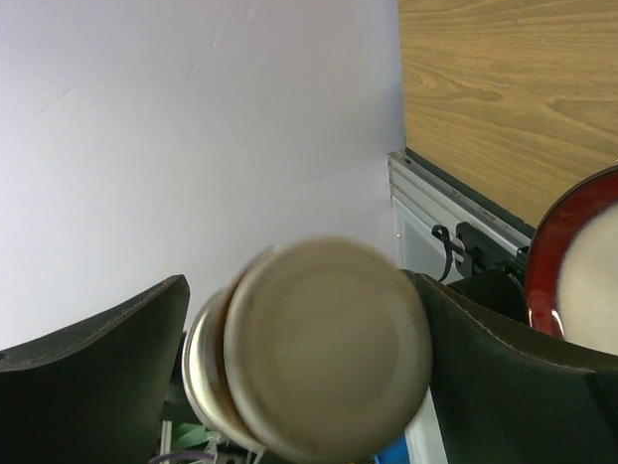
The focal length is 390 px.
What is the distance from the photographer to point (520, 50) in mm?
289

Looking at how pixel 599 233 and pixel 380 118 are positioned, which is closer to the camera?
pixel 599 233

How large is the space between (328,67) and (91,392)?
500mm

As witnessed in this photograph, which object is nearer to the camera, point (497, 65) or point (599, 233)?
point (599, 233)

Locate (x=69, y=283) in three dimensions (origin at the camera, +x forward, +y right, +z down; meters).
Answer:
(0.562, -0.346, 0.075)

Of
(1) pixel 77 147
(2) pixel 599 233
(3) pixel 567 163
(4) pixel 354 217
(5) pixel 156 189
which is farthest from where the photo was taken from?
(4) pixel 354 217

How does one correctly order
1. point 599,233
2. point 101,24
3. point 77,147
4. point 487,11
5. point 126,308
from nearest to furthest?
point 126,308 → point 599,233 → point 487,11 → point 101,24 → point 77,147

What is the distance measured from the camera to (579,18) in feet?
0.777

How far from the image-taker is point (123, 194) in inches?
20.61

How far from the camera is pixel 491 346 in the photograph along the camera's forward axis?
0.082m

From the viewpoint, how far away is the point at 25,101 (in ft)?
1.469

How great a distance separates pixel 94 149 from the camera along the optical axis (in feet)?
1.606

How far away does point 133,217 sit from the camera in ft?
1.776

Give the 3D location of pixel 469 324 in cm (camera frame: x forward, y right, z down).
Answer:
(9.4, 3.9, 2.3)

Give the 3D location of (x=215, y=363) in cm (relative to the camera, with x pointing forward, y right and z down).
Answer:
(10.6, -2.6, 3.6)

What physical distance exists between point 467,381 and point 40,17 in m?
0.531

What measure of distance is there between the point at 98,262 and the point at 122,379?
525 mm

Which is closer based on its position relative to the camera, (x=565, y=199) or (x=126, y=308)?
(x=126, y=308)

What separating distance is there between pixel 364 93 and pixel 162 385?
1.626 ft

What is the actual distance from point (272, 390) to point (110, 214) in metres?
0.506

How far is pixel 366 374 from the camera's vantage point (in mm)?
104

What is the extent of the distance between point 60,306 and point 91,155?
9.53 inches

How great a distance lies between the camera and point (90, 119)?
1.553 ft
